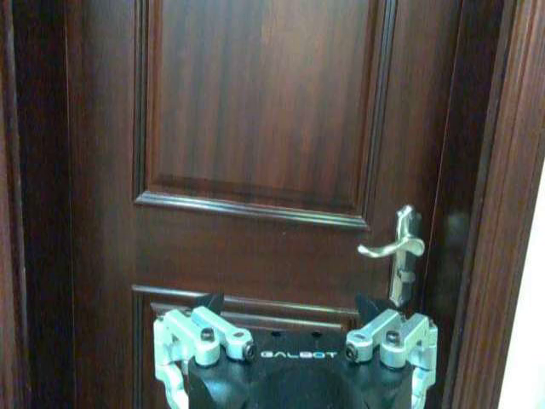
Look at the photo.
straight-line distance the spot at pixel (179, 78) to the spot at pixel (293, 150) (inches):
9.0
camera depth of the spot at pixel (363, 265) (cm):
53.7
